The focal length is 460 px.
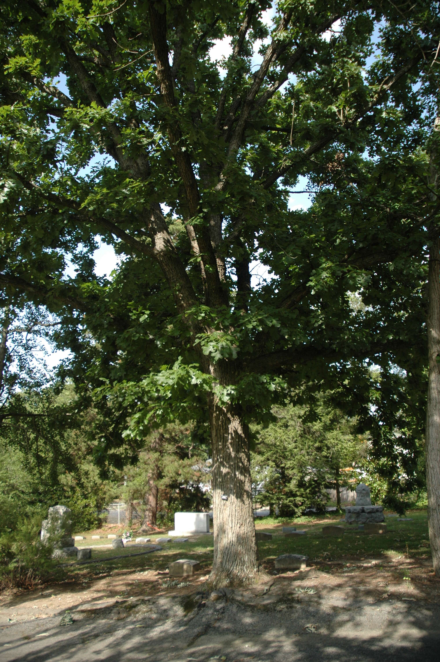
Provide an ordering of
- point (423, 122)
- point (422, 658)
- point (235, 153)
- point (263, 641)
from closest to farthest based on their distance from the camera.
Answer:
point (422, 658), point (263, 641), point (235, 153), point (423, 122)

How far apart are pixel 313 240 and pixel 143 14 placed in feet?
14.5

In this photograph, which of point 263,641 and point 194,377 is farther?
point 194,377

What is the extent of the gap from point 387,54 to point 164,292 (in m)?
6.35

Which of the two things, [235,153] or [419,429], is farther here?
[419,429]

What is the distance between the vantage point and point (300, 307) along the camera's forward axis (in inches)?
350

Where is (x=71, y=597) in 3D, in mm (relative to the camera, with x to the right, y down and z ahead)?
(-2640, 4739, 8234)

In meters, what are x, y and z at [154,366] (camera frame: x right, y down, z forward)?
(-1.29, 0.71, 9.16)

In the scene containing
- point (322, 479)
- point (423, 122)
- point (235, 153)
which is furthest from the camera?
point (322, 479)

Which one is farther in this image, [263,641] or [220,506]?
[220,506]

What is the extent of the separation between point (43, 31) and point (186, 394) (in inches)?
245

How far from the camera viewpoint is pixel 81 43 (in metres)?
8.41

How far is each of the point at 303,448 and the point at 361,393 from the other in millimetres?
12763

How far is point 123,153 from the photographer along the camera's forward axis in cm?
794

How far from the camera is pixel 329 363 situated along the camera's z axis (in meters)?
9.40

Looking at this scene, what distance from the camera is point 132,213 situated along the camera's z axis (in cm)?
830

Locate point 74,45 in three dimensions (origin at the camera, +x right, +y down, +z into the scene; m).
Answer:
(-2.63, -5.18, 8.39)

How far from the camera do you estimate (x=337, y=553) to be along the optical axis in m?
10.2

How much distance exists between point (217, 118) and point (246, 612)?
889cm

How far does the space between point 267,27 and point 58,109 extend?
4.94 m

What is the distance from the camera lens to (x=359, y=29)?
870 cm

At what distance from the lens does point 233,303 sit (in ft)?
28.2

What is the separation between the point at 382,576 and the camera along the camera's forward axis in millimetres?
7242
